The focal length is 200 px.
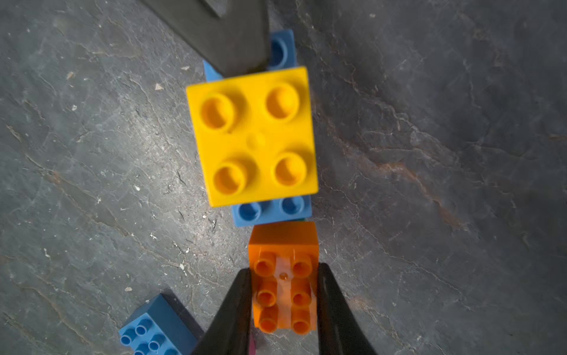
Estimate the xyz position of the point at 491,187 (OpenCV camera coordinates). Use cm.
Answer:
(16.3, 1.1, 15.2)

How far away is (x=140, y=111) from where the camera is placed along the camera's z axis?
0.490 feet

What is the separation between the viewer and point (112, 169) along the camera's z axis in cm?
15.8

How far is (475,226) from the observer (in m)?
0.158

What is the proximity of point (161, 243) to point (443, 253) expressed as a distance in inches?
9.25

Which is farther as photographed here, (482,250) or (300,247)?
(482,250)

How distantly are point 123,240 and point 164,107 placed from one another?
0.364 feet

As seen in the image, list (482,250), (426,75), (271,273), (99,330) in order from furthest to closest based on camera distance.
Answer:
(99,330), (482,250), (426,75), (271,273)

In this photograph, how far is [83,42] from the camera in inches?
5.59

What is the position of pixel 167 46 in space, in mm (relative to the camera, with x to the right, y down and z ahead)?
(-79, -83, 141)

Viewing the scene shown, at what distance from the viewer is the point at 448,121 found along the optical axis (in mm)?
145

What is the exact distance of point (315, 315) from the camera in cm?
7.7

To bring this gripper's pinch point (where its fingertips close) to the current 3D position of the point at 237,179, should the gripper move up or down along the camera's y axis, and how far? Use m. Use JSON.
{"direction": "up", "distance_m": 0.049}

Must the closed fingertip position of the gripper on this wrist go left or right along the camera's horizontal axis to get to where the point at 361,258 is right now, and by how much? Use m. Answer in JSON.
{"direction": "right", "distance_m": 0.068}

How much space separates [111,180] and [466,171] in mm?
277

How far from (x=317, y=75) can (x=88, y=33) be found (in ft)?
0.544

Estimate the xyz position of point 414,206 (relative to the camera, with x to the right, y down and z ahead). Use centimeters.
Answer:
(10.7, 2.5, 15.7)

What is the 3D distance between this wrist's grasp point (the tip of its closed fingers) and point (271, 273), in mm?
13

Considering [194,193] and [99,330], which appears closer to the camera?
[194,193]

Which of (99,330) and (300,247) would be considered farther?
(99,330)

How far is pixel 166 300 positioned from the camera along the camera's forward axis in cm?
17.8

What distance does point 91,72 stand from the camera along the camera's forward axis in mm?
145

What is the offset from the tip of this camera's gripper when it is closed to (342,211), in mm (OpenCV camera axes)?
(50, -21, 64)

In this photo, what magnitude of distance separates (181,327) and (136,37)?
222mm

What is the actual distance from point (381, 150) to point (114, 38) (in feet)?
0.683

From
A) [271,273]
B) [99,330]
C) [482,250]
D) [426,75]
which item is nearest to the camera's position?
[271,273]

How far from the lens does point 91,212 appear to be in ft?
0.541
